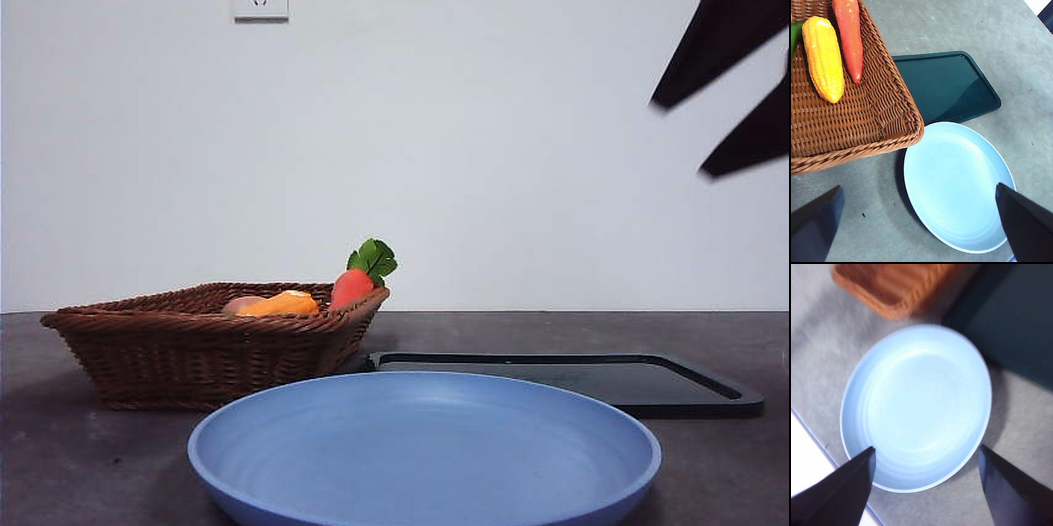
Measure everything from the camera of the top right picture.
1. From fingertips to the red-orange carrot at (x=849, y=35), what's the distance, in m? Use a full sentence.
The straight-line distance between the gripper tips and the red-orange carrot at (x=849, y=35) is 0.329 m.
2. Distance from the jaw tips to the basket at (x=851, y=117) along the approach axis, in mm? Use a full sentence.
Moving straight along its axis, the tool tip reaches the level of the basket at (x=851, y=117) after 236 mm.
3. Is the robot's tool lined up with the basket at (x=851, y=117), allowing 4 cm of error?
No.
